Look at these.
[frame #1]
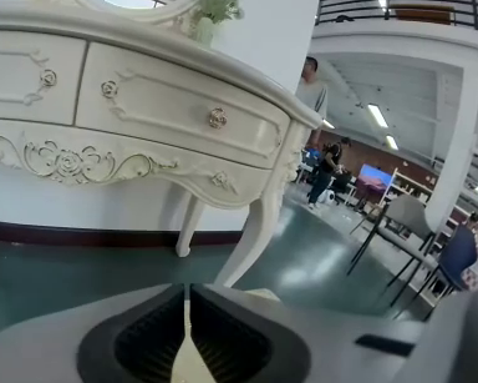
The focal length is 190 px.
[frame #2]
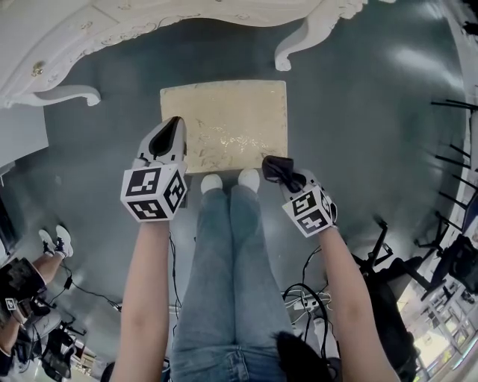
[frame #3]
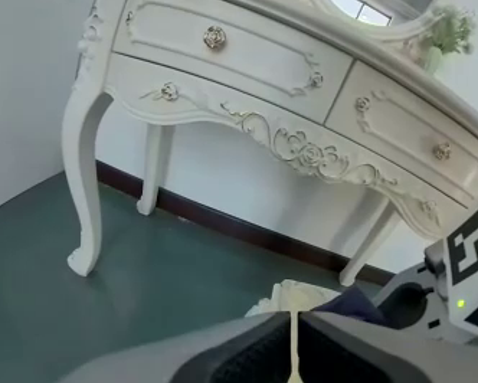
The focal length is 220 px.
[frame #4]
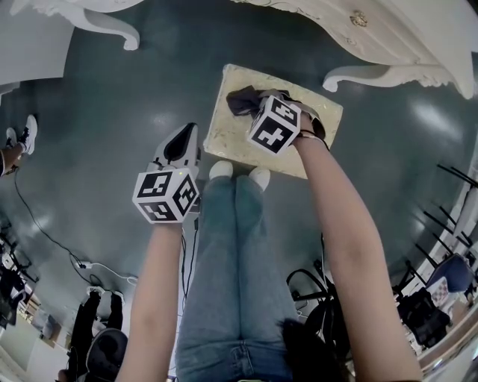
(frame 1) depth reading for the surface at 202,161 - 313 mm
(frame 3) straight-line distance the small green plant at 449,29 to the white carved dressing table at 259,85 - 667 mm
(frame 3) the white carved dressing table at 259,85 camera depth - 322 mm
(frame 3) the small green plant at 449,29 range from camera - 367 mm
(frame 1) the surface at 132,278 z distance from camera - 657 mm
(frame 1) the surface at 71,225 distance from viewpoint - 574 mm
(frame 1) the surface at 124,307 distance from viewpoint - 63 mm
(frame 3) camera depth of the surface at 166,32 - 299 mm
